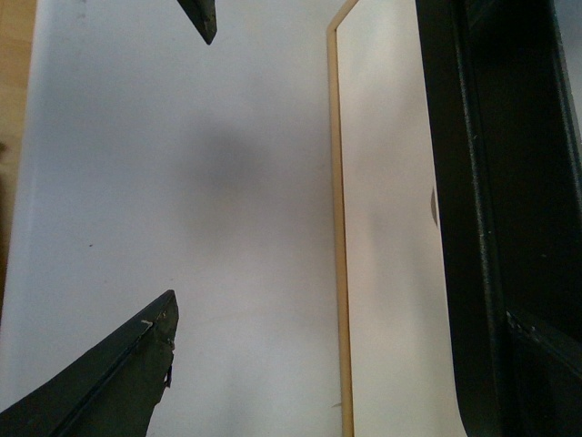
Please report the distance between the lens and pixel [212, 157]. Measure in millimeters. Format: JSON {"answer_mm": 230}
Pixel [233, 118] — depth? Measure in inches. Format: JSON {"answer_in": 9.5}
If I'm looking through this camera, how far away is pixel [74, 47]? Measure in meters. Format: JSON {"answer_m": 0.207}
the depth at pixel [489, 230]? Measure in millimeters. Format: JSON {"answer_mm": 86}
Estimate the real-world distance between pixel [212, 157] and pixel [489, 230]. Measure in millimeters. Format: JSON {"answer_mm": 179}
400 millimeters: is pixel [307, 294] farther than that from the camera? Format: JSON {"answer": false}
